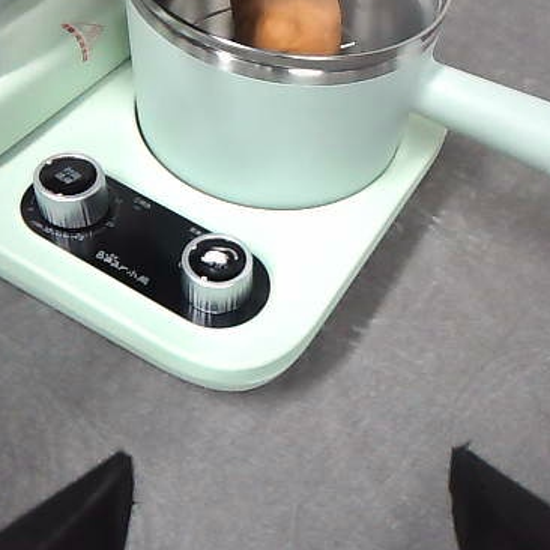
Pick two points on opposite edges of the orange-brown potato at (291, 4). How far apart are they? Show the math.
Actual size ≈ 5.7 cm
Edge pixels: (230, 4), (340, 4)
Apparent size = 340 − 230 = 110 px
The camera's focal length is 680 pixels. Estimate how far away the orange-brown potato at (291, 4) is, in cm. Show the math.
Distance = focal length × actual size / apparent size = 680 × 5.7 / 110 = 35.2 cm
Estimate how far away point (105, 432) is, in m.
0.336
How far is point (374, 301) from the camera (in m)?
0.402
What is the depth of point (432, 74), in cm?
33.4
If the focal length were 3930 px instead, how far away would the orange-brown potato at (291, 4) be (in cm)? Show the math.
Distance = focal length × actual size / apparent size = 3930 × 5.7 / 110 = 203.6 cm
